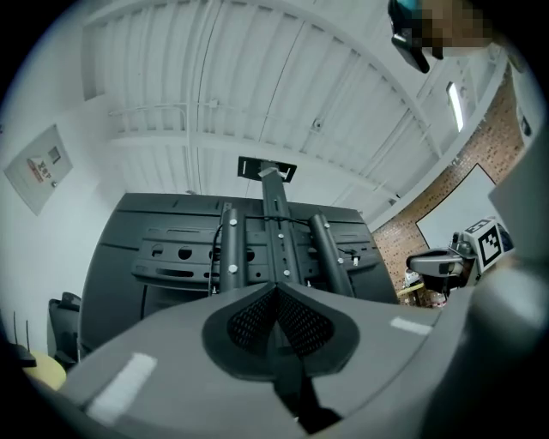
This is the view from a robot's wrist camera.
- How long would a straight line from the spot at x=204, y=167 to the mount rails at x=272, y=231 be in centimeters?
= 175.9
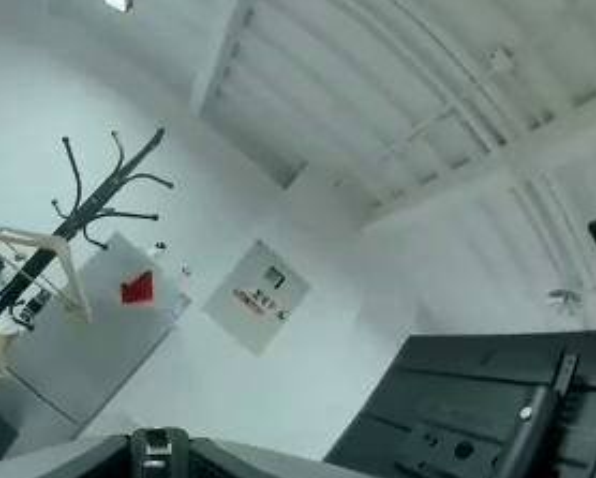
- How long would a straight line from the spot at x=292, y=311 to the spot at x=86, y=389 be in centimeters?
= 133.0
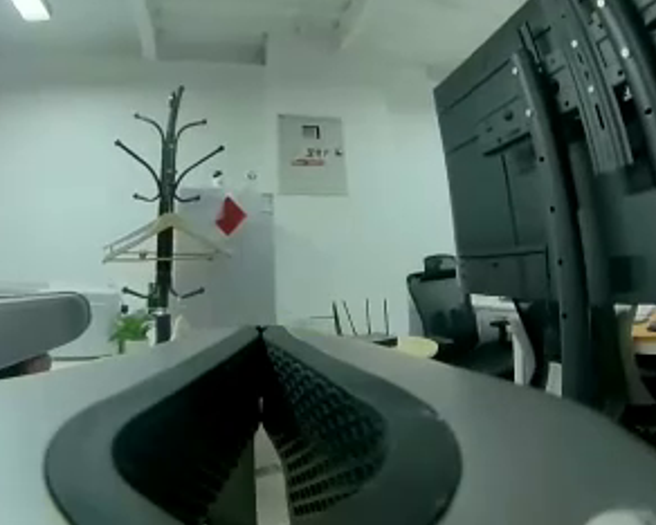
- How long would a straight line from the spot at x=506, y=371 to the spot at x=138, y=207 be in centimeters?
= 248.9
